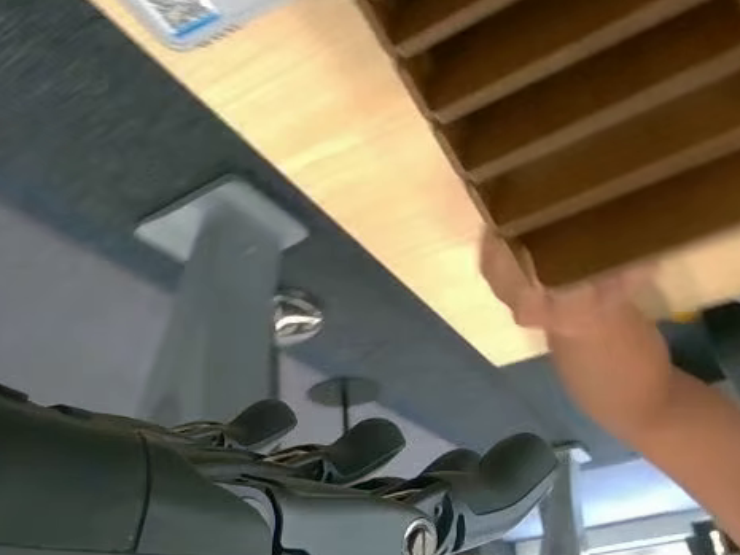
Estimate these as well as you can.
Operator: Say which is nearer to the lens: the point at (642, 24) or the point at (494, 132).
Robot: It's the point at (642, 24).
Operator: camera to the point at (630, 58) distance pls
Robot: The point at (630, 58) sits about 9 inches away.
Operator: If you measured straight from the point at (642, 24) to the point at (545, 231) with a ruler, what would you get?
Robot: My estimate is 3 inches.
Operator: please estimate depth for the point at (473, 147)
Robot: Roughly 10 inches from the viewpoint.
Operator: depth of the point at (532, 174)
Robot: The camera is 10 inches from the point at (532, 174).
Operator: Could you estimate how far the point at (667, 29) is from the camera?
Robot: Roughly 9 inches from the viewpoint.
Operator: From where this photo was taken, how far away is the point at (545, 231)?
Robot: I'd estimate 10 inches.
